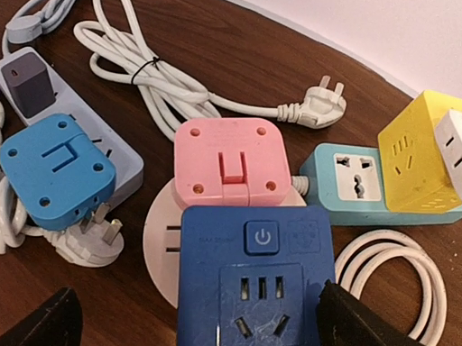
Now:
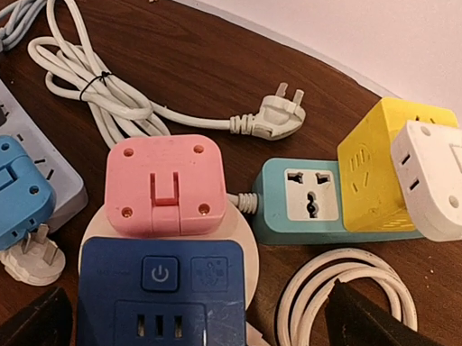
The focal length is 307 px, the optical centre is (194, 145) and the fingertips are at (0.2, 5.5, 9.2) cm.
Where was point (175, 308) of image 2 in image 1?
[276, 270]
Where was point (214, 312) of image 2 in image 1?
[310, 271]
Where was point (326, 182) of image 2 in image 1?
[368, 167]
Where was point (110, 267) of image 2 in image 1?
[212, 234]
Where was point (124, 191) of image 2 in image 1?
[193, 169]
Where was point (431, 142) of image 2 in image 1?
out of view
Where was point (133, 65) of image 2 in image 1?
[179, 53]
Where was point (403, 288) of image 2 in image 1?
[434, 268]
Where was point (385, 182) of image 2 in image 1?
[429, 163]
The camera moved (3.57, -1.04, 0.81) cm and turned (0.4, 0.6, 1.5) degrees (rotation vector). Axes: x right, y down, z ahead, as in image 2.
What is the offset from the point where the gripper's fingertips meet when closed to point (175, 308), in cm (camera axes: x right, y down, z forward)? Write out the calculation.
Match in image 1: (276, 270)
Lens distortion: too large to triangulate
Depth ≈ 9.3 cm
Right of the camera ≈ -0.6 cm
Down from the camera ≈ 5.5 cm
From the fingertips = (right, down, depth) - fingertips = (-0.6, 5.5, 9.3) - (0.2, 5.5, 9.2) = (-0.8, 0.0, 0.1) cm
Between the fingers? yes
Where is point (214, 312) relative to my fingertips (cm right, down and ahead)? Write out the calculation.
Match in image 1: (310, 271)
Lens distortion: too large to triangulate
Depth ≈ 9.3 cm
Right of the camera ≈ 0.7 cm
Down from the camera ≈ 5.6 cm
From the fingertips = (right, down, depth) - fingertips = (0.7, 5.6, 9.3) - (0.2, 5.5, 9.2) = (0.5, 0.1, 0.1) cm
Between the fingers? yes
